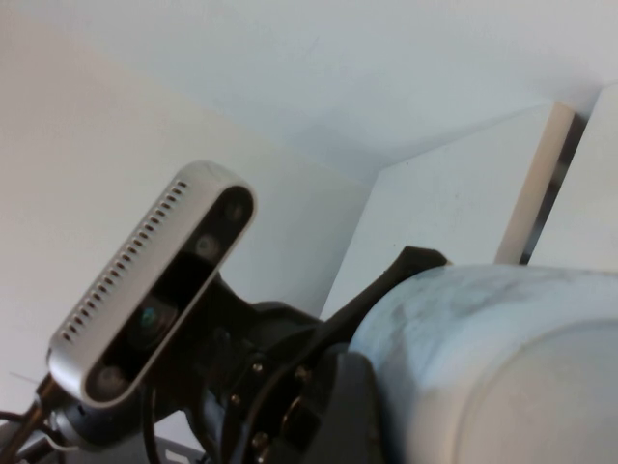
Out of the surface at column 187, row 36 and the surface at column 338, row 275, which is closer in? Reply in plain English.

It's the surface at column 187, row 36.

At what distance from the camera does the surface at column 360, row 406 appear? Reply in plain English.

About 0.09 m.

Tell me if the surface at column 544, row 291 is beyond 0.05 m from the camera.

yes

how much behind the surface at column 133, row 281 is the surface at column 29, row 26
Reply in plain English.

By about 1.02 m.

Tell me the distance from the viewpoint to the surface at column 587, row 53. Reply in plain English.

About 0.62 m from the camera.

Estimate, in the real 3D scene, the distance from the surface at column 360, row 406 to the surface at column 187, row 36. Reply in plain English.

Close to 1.04 m.

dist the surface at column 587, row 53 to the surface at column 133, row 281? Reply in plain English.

Estimated: 0.59 m.

